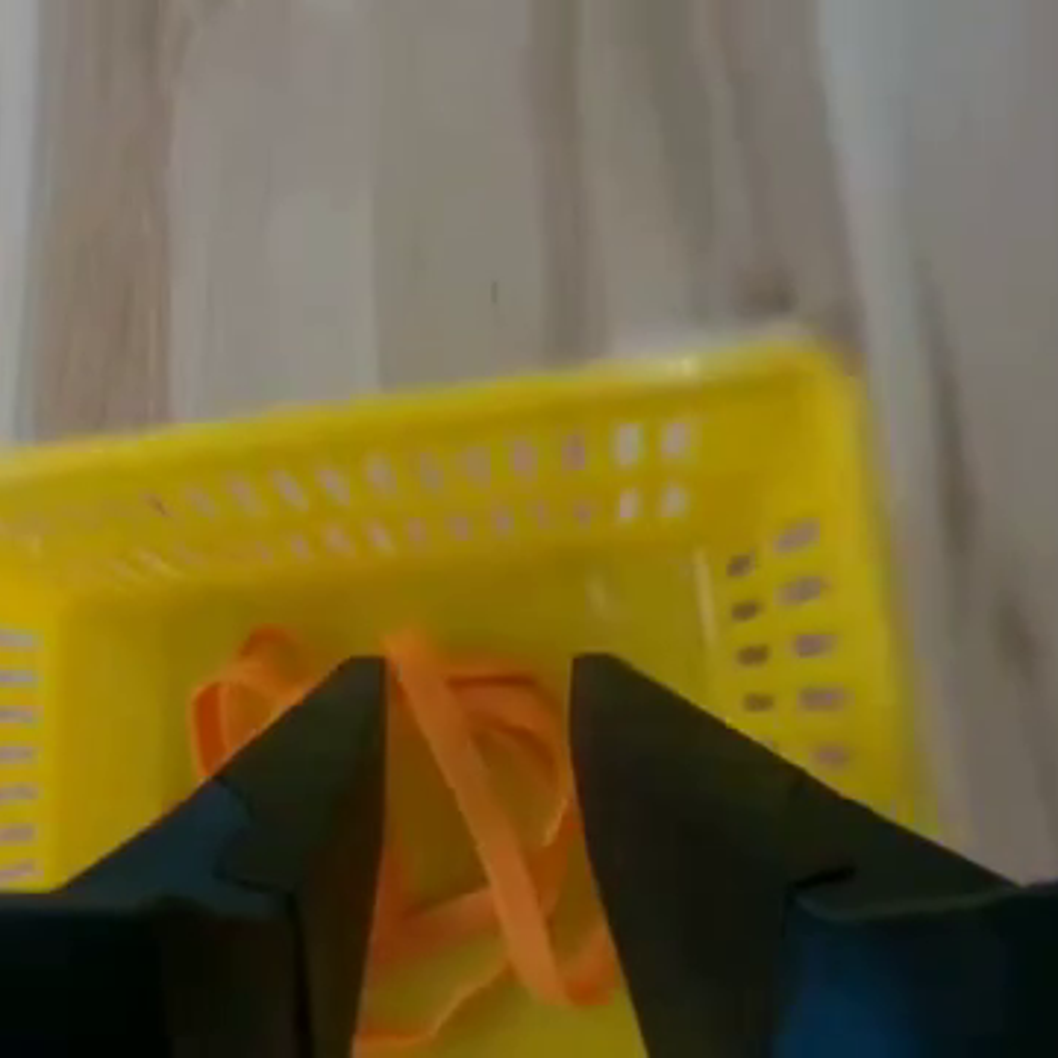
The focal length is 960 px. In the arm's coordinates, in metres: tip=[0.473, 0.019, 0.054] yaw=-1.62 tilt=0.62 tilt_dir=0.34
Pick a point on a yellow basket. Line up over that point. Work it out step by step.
Yellow basket: pixel (342, 589)
Going straight down, the gripper lands at: (544, 715)
Gap right in the picture: about -0.036 m
Gap up in the picture: about 0.023 m
Picture right, in the arm's axes = (cos(yaw), sin(yaw)) = (cos(-1.62), sin(-1.62)) = (-0.049, -0.999)
Picture up, in the arm's axes = (-sin(yaw), cos(yaw)) = (0.999, -0.049)
Move = gap right * picture right + gap up * picture up = -0.036 * (-0.049, -0.999) + 0.023 * (0.999, -0.049) = (0.025, 0.035) m
Goal = tip + move = (0.473, 0.019) + (0.025, 0.035) = (0.498, 0.054) m
Length of the move = sqrt(0.025^2 + 0.035^2) = 0.043 m
Lined up to begin with (within 0.02 m)? 0.043 >= 0.02, so no
